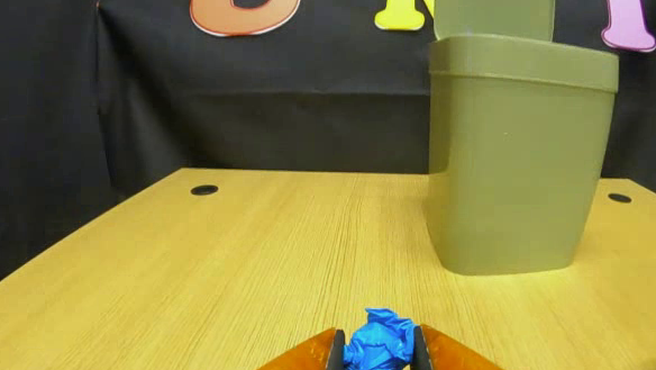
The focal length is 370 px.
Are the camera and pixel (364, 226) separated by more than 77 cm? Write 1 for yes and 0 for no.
0
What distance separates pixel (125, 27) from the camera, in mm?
~689 mm.
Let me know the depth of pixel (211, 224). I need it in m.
~0.509 m.
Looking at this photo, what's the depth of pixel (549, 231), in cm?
~32.5 cm.
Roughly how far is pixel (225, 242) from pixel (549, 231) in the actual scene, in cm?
~39.4 cm.
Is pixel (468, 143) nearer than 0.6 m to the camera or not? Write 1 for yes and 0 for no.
1
